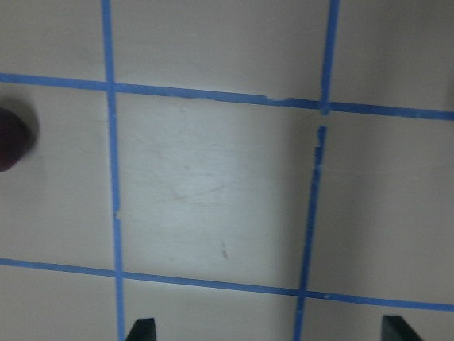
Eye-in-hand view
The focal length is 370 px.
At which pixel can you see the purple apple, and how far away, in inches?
x=3, y=138, 15.4 inches

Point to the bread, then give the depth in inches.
I can't see the bread here.

